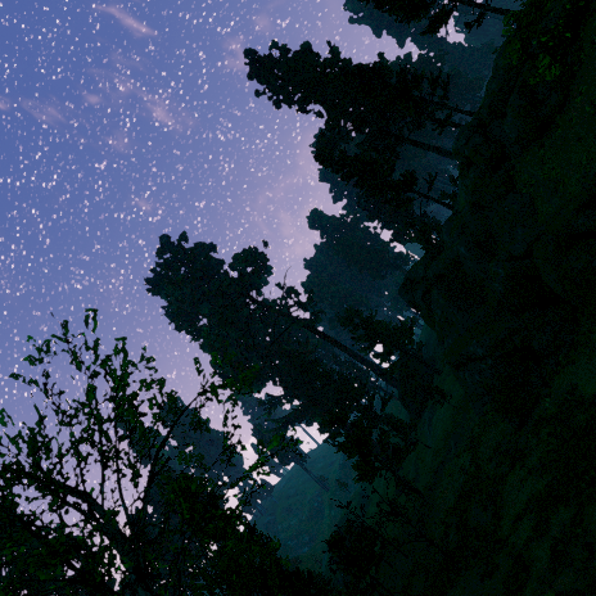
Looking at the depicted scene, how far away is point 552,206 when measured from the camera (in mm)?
27678

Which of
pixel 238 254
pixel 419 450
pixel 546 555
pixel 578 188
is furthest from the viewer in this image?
pixel 238 254

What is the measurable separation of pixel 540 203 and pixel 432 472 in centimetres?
2562

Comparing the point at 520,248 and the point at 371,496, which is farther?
the point at 371,496

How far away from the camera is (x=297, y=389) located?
235 feet

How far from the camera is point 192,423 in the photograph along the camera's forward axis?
1660 centimetres

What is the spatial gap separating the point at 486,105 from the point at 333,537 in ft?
112

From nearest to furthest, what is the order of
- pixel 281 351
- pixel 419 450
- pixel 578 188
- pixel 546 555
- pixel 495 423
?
pixel 546 555, pixel 578 188, pixel 495 423, pixel 419 450, pixel 281 351

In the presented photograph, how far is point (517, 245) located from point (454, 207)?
63.8ft

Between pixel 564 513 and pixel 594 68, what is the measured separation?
73.6 feet

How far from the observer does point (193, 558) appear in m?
30.2

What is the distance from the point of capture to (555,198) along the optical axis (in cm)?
2736

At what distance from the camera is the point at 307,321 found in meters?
67.7

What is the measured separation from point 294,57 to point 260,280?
3803 centimetres

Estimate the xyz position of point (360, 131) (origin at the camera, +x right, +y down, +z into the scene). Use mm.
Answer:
(8628, -23818, 60229)

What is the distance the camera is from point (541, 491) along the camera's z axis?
1556 centimetres

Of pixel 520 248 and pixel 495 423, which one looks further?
pixel 495 423

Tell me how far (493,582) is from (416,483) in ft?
136

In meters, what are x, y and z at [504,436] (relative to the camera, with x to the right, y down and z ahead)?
(11.94, 8.12, 25.36)

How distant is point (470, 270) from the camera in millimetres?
34808

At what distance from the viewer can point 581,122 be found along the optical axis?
963 inches

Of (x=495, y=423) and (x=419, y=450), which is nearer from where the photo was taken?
(x=495, y=423)

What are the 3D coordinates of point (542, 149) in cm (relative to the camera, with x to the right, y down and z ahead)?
(1505, -922, 2726)
